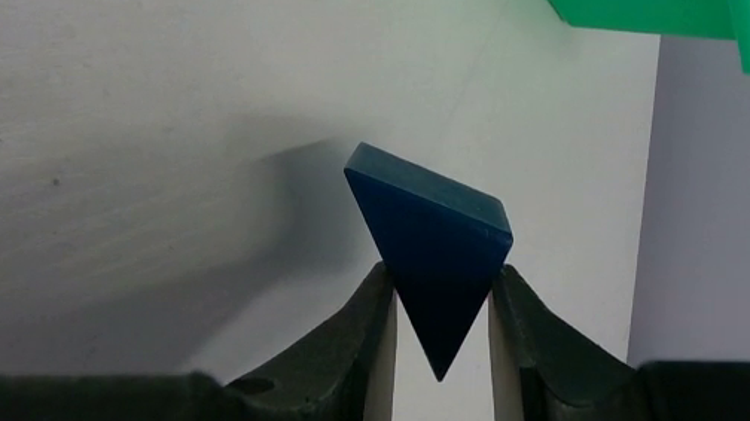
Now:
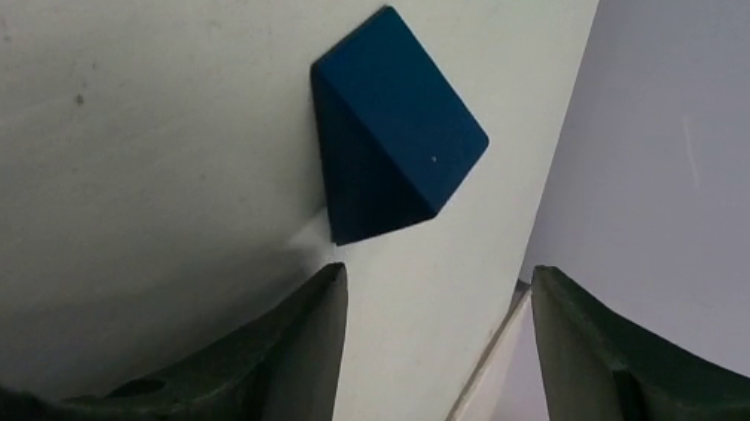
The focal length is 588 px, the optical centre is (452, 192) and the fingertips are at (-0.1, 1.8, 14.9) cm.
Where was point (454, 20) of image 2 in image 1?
[441, 129]
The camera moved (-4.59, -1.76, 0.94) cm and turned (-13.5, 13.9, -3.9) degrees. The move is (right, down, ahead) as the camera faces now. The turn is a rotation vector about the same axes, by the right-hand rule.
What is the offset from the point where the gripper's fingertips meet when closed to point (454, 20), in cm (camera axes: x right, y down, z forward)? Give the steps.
Same point in image 1: (441, 129)
Lens distortion: small
With the camera's turn undone = (441, 129) rotated by (13.5, -13.9, 3.9) degrees = (299, -29)
Disparity in x = 299 - 454 = -155 px
Pixels from centre = 299 - 452 = -153 px
Depth = (focal length * move right - pixels from centre * move ahead) / disparity = (588 * (-4.59) - (-153) * 0.94) / (-155) = (-2698.92 - (-143.82)) / (-155) = -2555.1 / (-155) = 16.5 cm
Right of the camera = (x - centre x) * depth / focal length = (454 - 452) * 16.5 / 588 = 0.1 cm
Down from the camera = (y - centre y) * depth / focal length = (20 - 192) * 16.5 / 588 = -4.8 cm
From the fingertips = (right, down, depth) - fingertips = (0.1, -4.8, 16.5) - (-0.1, 1.8, 14.9) = (0.2, -6.6, 1.6) cm
Is that point where the fingertips would close? no
